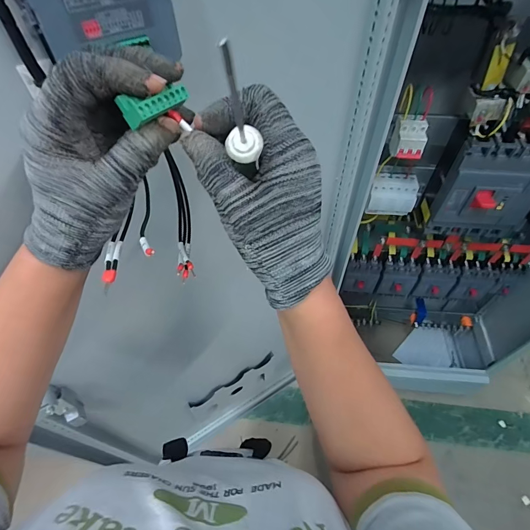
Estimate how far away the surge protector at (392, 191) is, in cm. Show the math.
Edge pixels: (369, 193), (418, 193)
Real span ~ 12.1 cm
Span in pixels = 418 - 369 = 49 px
Focal length ~ 340 px
Distance from the camera = focal length * real span / span in pixels = 340 * 12.1 / 49 = 84.0 cm
